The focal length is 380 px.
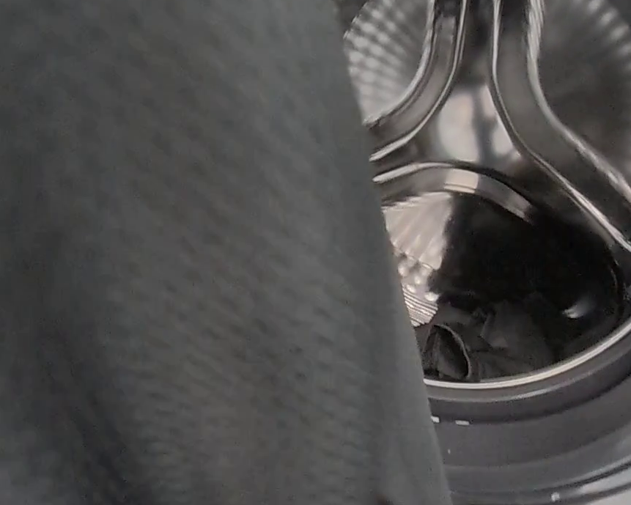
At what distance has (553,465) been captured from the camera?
14.1cm

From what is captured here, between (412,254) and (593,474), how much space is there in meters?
0.373

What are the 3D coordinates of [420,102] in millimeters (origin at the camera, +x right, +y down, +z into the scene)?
(111, -156, 383)

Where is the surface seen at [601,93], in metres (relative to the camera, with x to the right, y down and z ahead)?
(0.276, -0.152, 0.308)

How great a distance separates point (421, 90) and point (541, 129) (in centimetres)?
12.5

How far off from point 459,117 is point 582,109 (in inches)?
4.81

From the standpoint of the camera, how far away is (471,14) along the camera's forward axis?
0.327 meters

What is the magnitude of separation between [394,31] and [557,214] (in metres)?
0.258

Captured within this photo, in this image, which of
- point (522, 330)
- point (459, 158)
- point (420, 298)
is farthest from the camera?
point (420, 298)

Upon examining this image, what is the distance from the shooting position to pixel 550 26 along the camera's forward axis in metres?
0.304

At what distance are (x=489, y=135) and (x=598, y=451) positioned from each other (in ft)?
1.021

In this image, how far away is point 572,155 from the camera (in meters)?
0.332

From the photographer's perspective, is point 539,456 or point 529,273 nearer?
point 539,456

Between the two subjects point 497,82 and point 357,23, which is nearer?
point 497,82

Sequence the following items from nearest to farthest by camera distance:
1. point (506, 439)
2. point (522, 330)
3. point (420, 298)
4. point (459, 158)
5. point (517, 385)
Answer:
point (506, 439) < point (517, 385) < point (522, 330) < point (459, 158) < point (420, 298)

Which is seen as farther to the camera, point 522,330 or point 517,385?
point 522,330

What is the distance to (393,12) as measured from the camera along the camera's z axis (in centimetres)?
38.0

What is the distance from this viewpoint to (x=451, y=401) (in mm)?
231

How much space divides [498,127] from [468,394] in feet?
0.851

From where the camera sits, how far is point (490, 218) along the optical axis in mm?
410

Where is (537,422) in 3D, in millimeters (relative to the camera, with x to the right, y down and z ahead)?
(120, 88, 178)

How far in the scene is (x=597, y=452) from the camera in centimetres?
12.7

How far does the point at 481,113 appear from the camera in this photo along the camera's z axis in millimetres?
356
